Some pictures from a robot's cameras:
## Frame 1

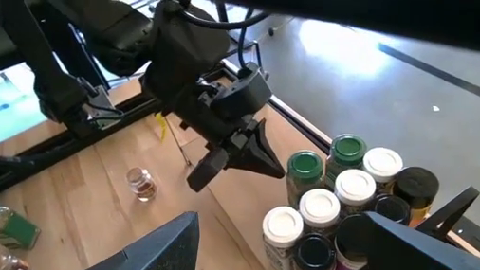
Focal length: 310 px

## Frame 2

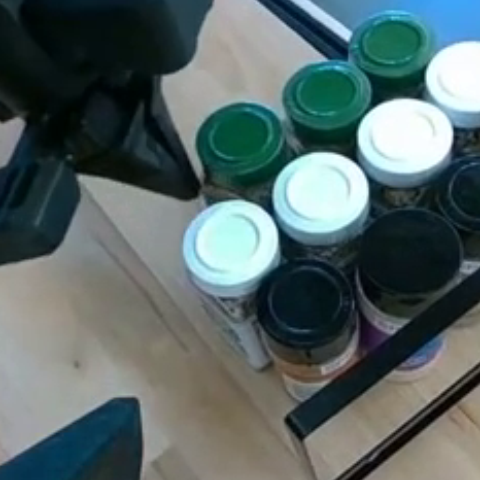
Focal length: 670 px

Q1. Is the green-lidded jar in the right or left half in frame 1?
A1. left

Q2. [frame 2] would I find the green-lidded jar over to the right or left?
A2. right

